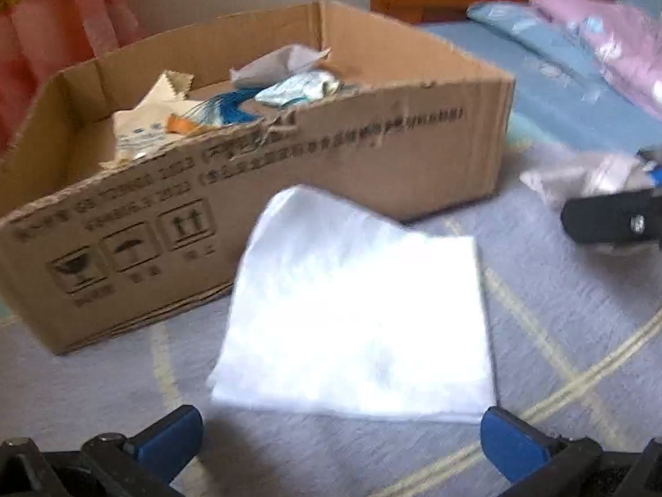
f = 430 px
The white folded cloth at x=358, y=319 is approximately 10.6 cm in width.
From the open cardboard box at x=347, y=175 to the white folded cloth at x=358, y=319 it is 6.0 cm.
